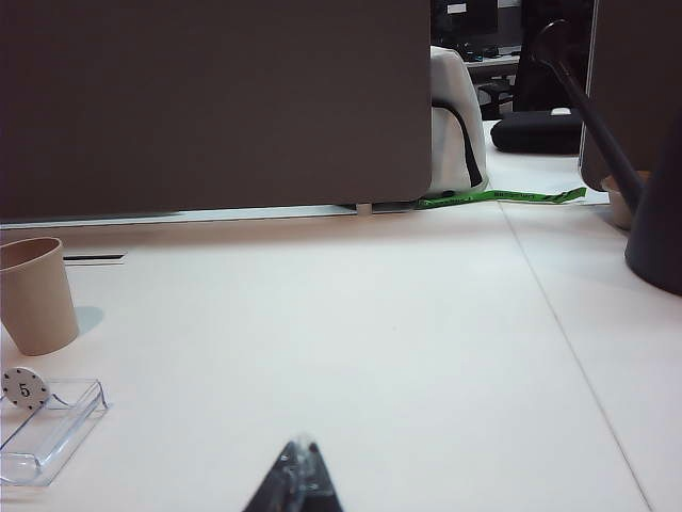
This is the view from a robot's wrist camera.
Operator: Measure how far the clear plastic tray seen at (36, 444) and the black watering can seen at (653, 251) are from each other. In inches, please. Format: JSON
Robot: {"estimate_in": 21.7}
